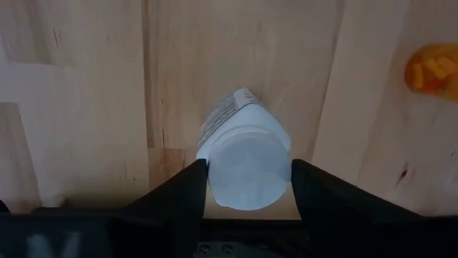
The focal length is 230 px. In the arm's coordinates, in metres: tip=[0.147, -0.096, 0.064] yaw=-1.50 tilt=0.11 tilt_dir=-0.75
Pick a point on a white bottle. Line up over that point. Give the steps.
White bottle: pixel (245, 159)
Where the gripper would land: (251, 171)
Gap right in the picture ≈ -0.004 m
Gap up in the picture ≈ 0.008 m
Picture right, in the arm's axes = (cos(yaw), sin(yaw)) = (cos(-1.50), sin(-1.50)) = (0.071, -0.997)
Picture up, in the arm's axes = (-sin(yaw), cos(yaw)) = (0.997, 0.071)
Move = gap right * picture right + gap up * picture up = -0.004 * (0.071, -0.997) + 0.008 * (0.997, 0.071) = (0.008, 0.005) m
Goal = tip + move = (0.147, -0.096) + (0.008, 0.005) = (0.155, -0.091) m
Distance to move = sqrt(0.008^2 + 0.005^2) = 0.009 m
Lined up before the move (within 0.02 m)? 0.009 < 0.02, so yes
